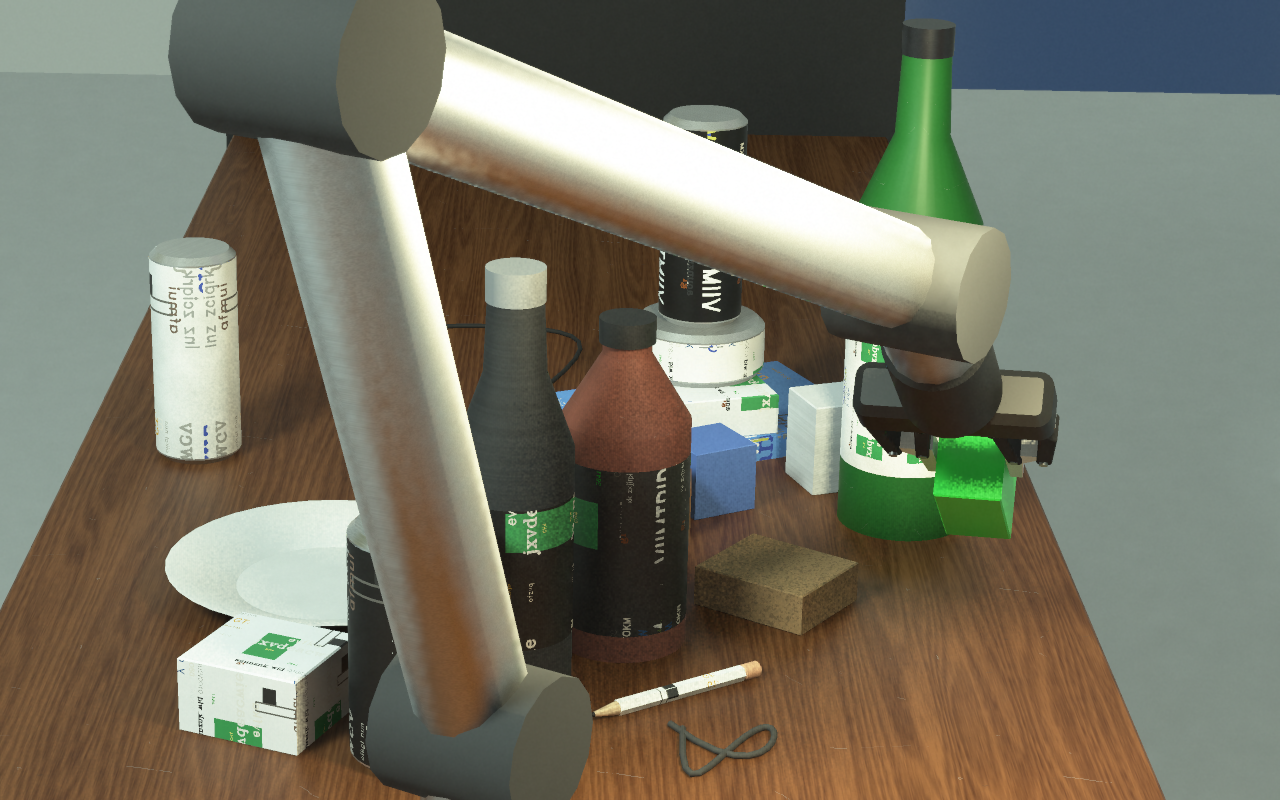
Looking at the can at (710,351) and the box at (776,584), the one further back is the can.
The estimated distance from the block at (721,471) to the box at (776,584) is 0.16 m.
Between the block at (721,471) and the spot at (1033,750), the one lying at greater depth is the block at (721,471).
For the spot at (940,262) versus the spot at (661,645), closer to the camera is the spot at (940,262).
As far as I can tell, the spot at (302,717) is 1.33 m from the camera.
Of the spot at (501,390) and the spot at (606,158), the one nearer the lens is the spot at (606,158).
